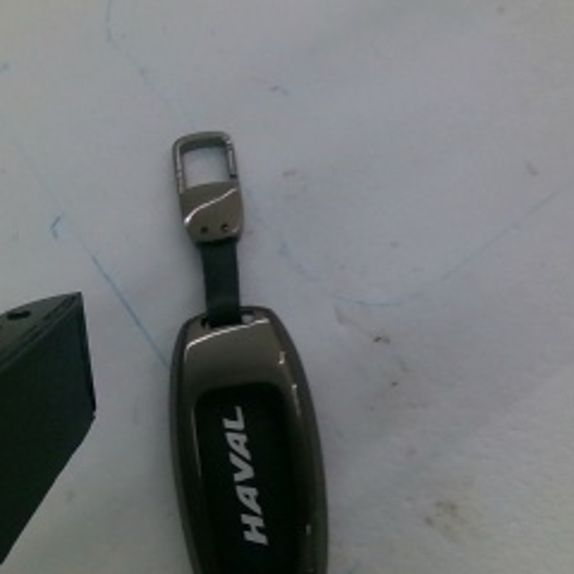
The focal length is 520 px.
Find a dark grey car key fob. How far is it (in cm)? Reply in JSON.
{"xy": [245, 419], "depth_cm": 14.6}
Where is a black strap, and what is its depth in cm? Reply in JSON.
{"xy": [216, 252], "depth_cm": 16.8}
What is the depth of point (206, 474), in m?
0.141
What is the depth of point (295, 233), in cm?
17.8
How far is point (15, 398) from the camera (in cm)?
7.2
